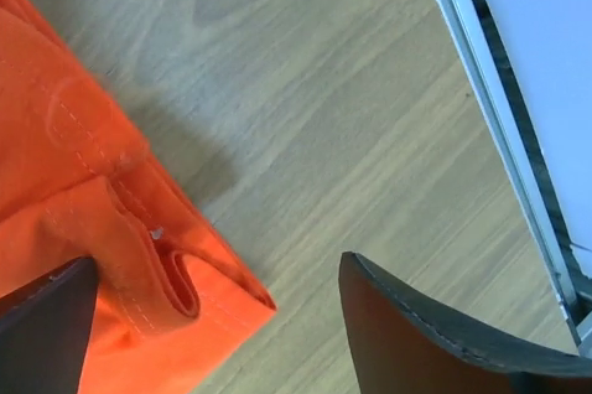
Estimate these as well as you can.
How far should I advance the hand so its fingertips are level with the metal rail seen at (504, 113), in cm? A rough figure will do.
10
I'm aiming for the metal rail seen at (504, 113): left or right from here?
right
